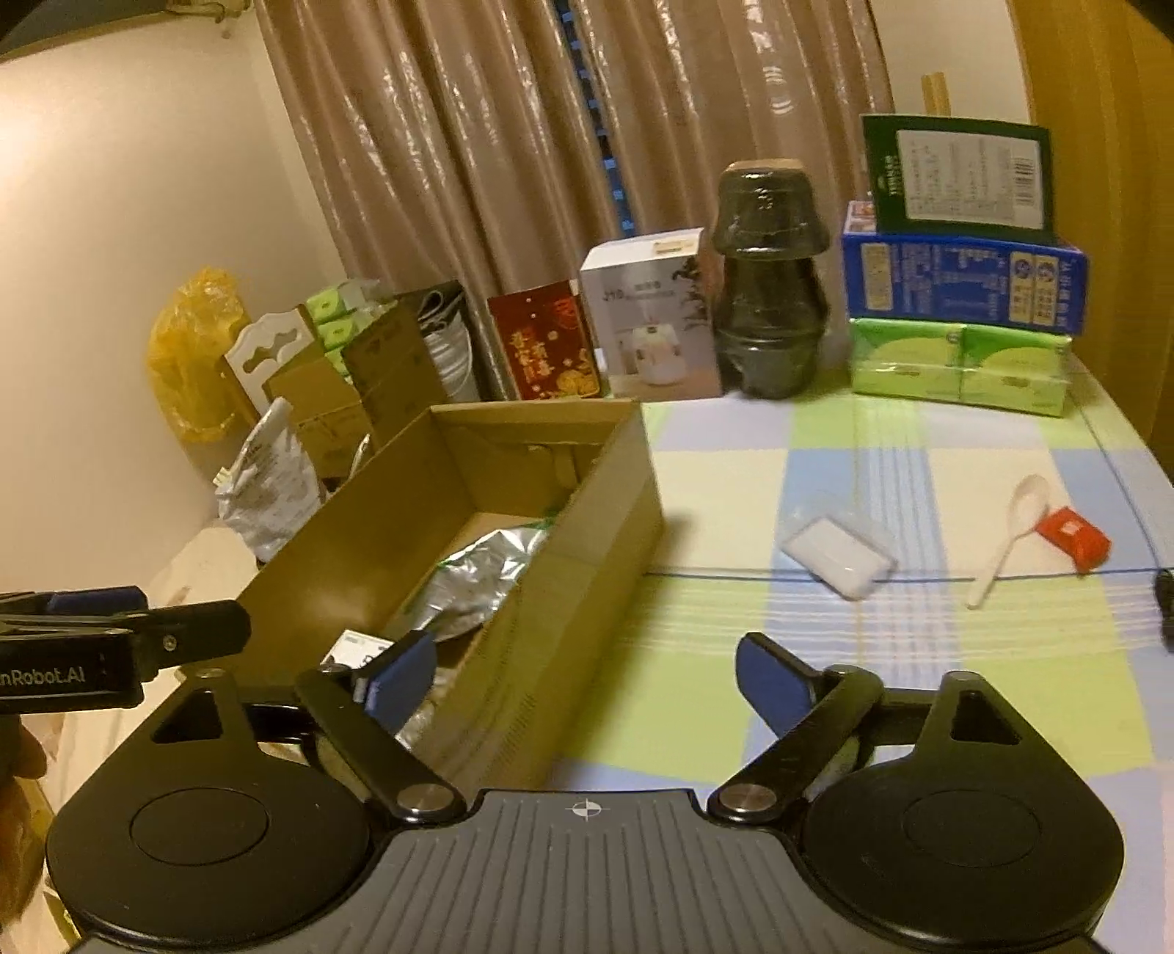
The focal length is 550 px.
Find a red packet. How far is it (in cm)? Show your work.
Location: (540, 323)
Edges: (507, 356), (587, 335)
Size in pixels = √((587 - 507)² + (356 - 335)²) = 83 px
Physical size ≈ 10.1 cm
Depth = focal length × physical size / size in pixels = 550 × 10.1 / 83 = 66.9 cm
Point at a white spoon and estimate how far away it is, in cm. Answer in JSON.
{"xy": [1029, 498], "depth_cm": 35.9}
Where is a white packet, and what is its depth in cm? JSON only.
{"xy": [266, 494], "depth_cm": 104.2}
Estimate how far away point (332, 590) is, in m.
0.403
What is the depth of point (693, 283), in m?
0.542
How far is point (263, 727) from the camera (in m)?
0.074
